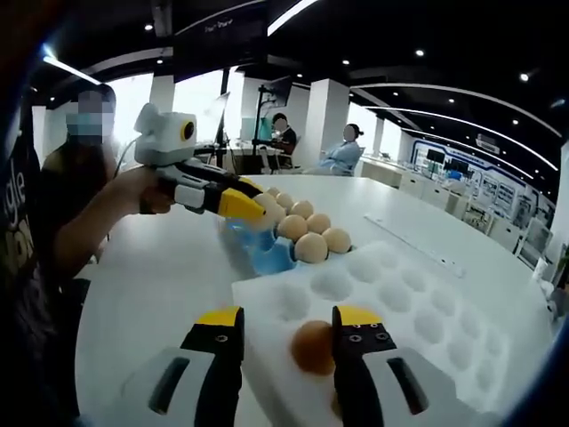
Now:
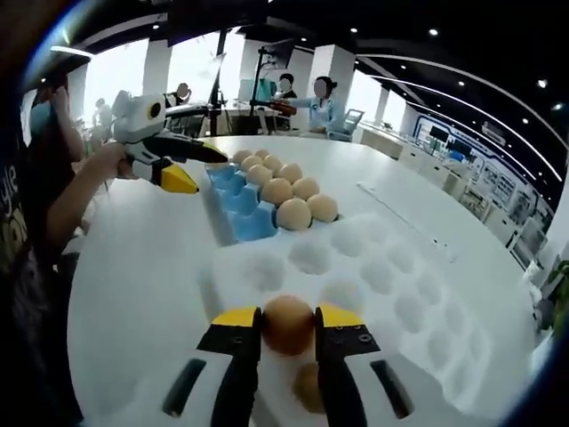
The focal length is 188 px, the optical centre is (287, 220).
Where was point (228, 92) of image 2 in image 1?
[231, 131]
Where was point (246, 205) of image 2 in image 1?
[264, 241]
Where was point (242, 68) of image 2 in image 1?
[242, 107]
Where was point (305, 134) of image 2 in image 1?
[309, 171]
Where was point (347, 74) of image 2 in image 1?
[342, 107]
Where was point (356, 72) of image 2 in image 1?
[352, 105]
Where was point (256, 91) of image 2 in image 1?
[258, 130]
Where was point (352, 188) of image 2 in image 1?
[359, 220]
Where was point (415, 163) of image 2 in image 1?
[416, 189]
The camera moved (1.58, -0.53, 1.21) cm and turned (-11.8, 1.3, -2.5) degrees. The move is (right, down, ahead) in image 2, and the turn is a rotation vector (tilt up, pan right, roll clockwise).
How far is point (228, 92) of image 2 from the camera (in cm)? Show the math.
Match in image 1: (231, 131)
Lens distortion: too large to triangulate
Estimated depth ≈ 342.0 cm
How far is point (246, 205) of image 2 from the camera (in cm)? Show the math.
Match in image 1: (264, 241)
Lens distortion: small
Without the rotation = (264, 241) rotated by (11.8, -1.3, 2.5) degrees = (260, 201)
Disparity in x = 260 - 246 = 14 px
Pixels from centre = 260 - 287 = -27 px
Depth = (focal length × move right - pixels from centre × move ahead) / disparity = (188 × 1.58 - (-27) × 1.21) / 14 = (297.04 - (-32.67)) / 14 = 329.71 / 14 = 23.6 cm
